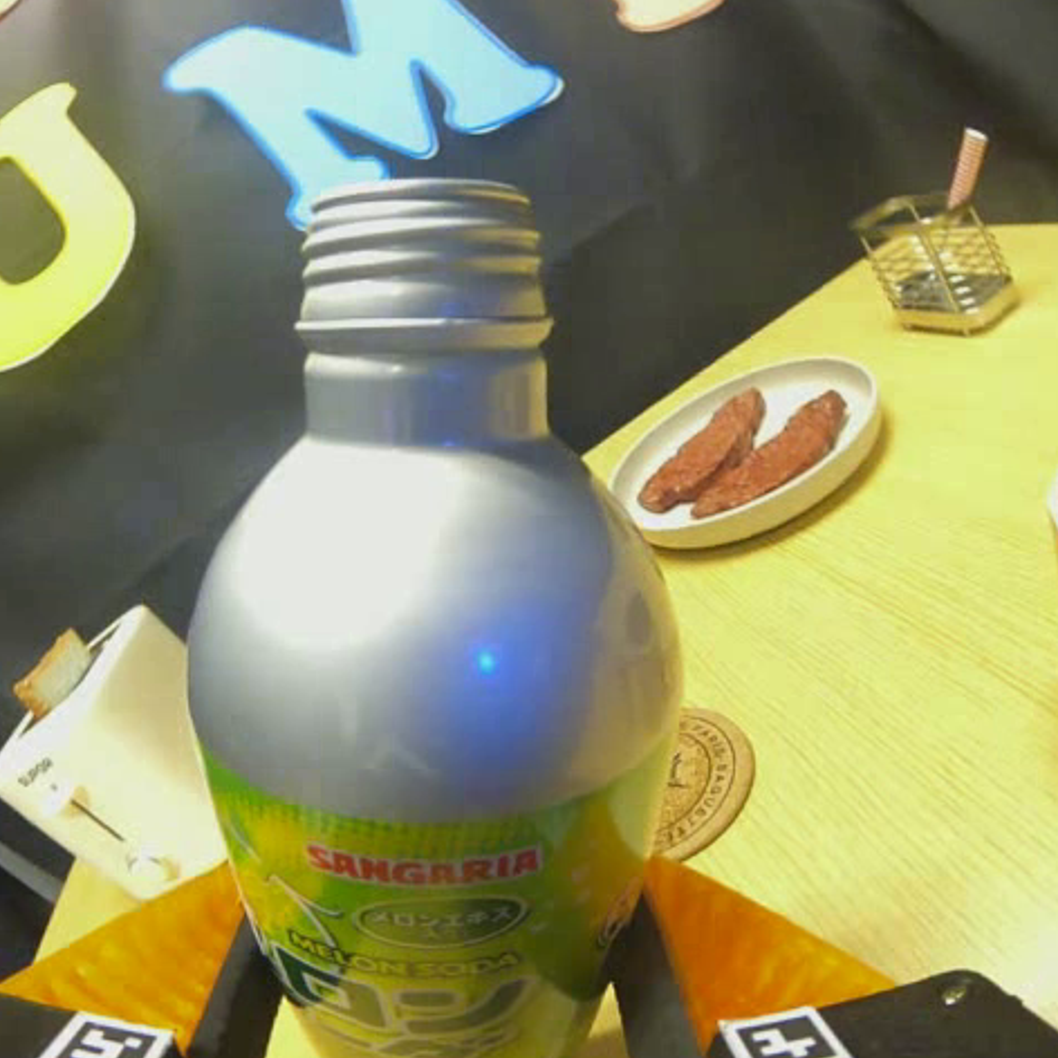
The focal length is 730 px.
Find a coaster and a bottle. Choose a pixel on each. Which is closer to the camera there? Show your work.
Coaster: pixel (711, 767), depth ≈ 27.3 cm
Bottle: pixel (433, 628), depth ≈ 7.3 cm
Comparison: 7.3 < 27.3
Closer: bottle
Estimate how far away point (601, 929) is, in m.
0.098
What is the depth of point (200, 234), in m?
0.599
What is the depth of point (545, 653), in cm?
7.5
